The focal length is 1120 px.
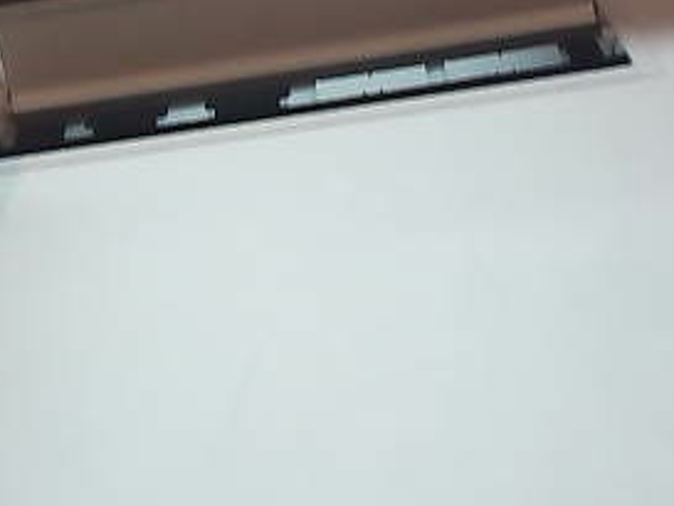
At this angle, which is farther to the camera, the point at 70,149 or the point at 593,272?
the point at 70,149

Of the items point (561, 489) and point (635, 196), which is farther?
point (635, 196)

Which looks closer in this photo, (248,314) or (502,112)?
(248,314)

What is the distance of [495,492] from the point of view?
0.39m

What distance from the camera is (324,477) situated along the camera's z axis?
406 mm

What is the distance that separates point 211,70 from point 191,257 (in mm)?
207

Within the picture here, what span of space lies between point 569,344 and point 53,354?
218 mm

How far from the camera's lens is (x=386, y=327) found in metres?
0.47

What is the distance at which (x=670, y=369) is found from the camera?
0.43 m

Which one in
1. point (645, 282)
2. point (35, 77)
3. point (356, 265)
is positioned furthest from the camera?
point (35, 77)

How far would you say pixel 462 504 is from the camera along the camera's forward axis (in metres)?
0.39

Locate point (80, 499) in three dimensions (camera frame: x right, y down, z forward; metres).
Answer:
(-0.095, 0.092, 0.410)

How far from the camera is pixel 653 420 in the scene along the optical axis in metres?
0.41

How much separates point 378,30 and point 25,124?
227mm

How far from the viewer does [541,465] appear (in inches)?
15.72

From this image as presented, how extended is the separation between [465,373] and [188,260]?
0.511 feet

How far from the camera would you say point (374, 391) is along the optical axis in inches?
17.31

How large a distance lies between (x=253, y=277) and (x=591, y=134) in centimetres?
19.1

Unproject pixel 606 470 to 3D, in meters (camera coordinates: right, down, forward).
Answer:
(0.092, 0.074, 0.394)

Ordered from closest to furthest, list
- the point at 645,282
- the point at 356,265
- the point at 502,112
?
the point at 645,282, the point at 356,265, the point at 502,112

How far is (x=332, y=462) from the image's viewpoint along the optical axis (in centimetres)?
41.1

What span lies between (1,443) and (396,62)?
34.5 centimetres

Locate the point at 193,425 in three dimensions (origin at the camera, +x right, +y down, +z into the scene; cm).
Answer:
(-5.6, 6.8, 43.6)
